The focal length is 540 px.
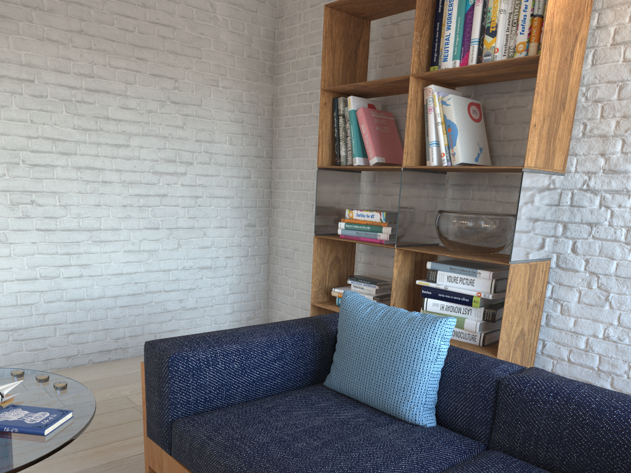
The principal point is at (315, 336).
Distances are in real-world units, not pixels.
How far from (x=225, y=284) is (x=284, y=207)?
743mm

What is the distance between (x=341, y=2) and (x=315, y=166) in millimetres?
1097

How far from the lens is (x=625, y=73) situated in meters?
2.26

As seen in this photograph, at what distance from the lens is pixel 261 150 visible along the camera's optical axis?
4060 mm

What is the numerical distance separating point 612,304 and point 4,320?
328cm

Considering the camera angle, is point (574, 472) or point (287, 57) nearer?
point (574, 472)

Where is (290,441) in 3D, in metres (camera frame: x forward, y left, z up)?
(1.72, 0.08, -0.34)

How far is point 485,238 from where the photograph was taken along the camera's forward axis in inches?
98.6

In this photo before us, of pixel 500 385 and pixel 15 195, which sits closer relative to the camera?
pixel 500 385

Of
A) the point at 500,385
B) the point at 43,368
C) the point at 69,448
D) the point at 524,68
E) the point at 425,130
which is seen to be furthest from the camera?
the point at 43,368

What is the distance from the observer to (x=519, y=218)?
2.29 m

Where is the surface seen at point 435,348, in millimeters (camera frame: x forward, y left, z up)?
(1849, -415, -42)

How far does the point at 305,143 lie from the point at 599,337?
7.83ft

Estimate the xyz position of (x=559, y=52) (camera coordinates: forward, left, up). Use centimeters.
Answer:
(219, -99, 116)

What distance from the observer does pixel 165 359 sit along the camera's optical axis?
6.14ft

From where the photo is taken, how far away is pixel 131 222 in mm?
3545

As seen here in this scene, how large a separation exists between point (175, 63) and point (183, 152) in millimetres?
549

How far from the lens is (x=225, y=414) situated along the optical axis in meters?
1.91

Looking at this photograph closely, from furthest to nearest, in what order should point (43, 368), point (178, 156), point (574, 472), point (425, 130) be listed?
point (178, 156)
point (43, 368)
point (425, 130)
point (574, 472)

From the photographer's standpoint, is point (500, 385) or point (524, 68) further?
point (524, 68)

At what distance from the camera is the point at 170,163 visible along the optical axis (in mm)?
3627

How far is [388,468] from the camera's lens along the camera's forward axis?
1.62m

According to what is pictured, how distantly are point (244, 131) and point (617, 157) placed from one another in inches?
99.9
